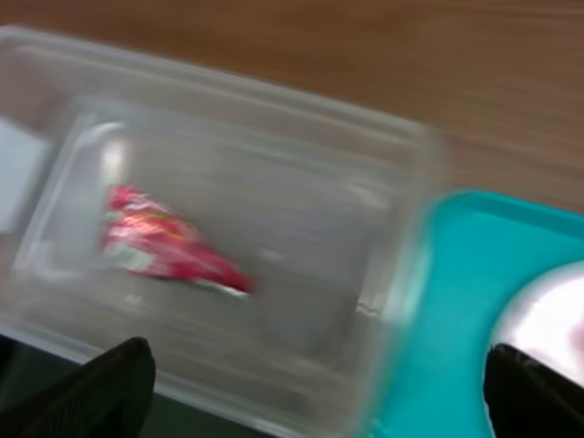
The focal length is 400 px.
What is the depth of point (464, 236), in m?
0.316
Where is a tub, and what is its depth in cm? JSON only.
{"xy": [297, 116], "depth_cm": 25.2}
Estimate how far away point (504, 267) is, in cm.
30.8
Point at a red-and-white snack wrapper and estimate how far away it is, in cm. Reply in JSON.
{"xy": [163, 237], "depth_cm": 30.6}
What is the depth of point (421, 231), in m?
0.316
